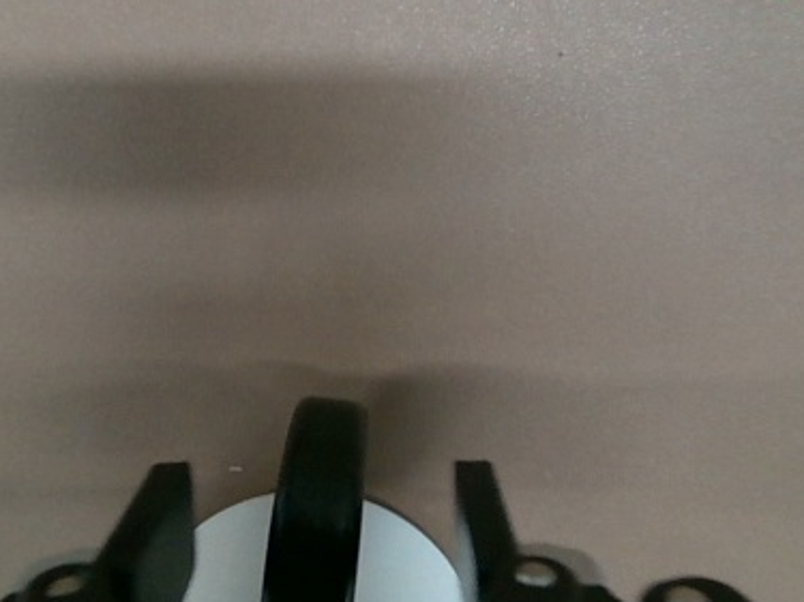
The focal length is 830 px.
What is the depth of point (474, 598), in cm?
12.6
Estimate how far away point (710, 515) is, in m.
0.213
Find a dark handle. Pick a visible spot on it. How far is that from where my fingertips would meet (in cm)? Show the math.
Where the fingertips would meet: pixel (321, 502), depth ≈ 16.4 cm
Dark handle: pixel (314, 562), depth ≈ 15.2 cm
Ahead = object depth - fingertip depth = 15.2 - 16.4 = -1.2 cm
Right of the fingertips ≈ -0.1 cm
Down from the fingertips ≈ 0.7 cm
Straight-line distance = √(ahead² + right² + down²) = √((-1.2)² + (-0.1)² + 0.7²) = 1.4 cm
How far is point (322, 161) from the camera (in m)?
0.200
